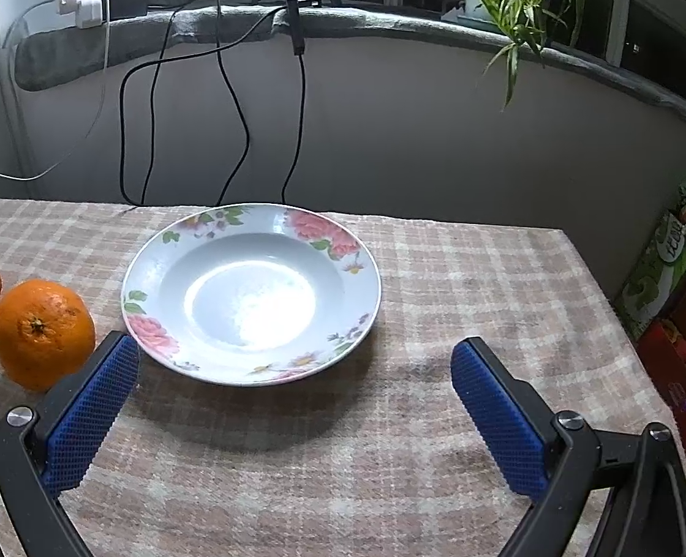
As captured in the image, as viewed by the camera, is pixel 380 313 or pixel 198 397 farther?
pixel 380 313

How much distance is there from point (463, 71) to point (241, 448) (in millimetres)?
450

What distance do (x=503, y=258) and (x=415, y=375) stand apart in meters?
0.173

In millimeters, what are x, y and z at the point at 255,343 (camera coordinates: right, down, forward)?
(-56, 43, 240)

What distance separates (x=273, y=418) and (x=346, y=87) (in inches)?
14.68

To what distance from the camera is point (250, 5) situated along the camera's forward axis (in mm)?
378

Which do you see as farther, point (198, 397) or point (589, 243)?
point (589, 243)

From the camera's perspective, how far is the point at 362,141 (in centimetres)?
45.7

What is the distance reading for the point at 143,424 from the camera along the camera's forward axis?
0.188m

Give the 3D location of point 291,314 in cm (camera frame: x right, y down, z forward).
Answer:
(-3.5, 2.5, 26.3)

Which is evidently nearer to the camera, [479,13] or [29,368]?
[29,368]

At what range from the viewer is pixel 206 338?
23.6 centimetres

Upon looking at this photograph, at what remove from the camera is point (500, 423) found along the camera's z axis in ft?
0.277

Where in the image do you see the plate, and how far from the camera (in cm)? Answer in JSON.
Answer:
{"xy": [353, 266], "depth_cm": 27.7}

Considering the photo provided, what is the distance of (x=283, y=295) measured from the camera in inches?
10.83

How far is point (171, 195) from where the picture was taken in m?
0.496

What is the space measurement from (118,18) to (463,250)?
0.503 meters

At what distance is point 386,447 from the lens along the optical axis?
199mm
